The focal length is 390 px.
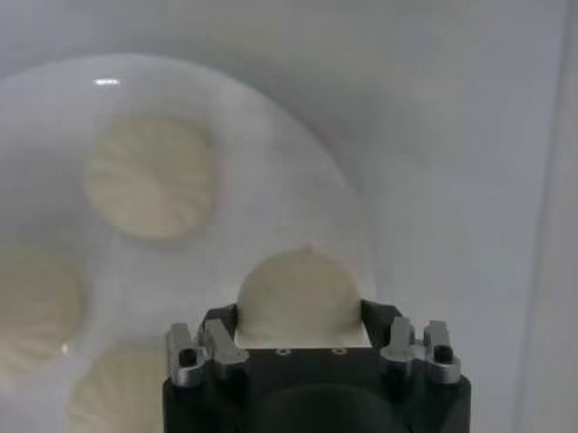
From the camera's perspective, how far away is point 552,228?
377 mm

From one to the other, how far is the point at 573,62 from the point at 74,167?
0.456 metres

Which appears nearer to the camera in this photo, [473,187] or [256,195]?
[256,195]

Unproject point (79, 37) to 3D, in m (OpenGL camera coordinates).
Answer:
(-0.138, 0.118, -0.254)

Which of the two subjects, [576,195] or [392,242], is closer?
[392,242]

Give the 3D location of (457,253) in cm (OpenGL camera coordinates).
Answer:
(15.1, -3.3, -34.9)

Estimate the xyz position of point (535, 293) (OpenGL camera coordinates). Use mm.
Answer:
(239, -75, -376)

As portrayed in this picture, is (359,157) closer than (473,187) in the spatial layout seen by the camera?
Yes

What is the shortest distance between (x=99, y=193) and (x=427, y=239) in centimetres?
26.2

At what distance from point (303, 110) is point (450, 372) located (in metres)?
0.216

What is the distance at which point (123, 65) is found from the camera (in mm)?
237

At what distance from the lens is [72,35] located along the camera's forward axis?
25.2 centimetres

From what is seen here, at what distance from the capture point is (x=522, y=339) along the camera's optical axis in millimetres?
376

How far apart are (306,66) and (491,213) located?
0.707 feet

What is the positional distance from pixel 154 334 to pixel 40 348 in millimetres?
69

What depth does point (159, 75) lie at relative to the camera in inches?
9.67

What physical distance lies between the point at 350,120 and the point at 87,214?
0.206 m

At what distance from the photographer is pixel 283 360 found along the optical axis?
15.6 centimetres

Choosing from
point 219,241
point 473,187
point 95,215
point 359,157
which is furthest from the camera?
point 473,187

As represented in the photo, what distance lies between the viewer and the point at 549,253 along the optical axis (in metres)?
0.377

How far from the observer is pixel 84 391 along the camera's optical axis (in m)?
0.249

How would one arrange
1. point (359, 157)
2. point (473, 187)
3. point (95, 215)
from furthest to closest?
point (473, 187) → point (359, 157) → point (95, 215)

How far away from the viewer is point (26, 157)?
23.4 centimetres
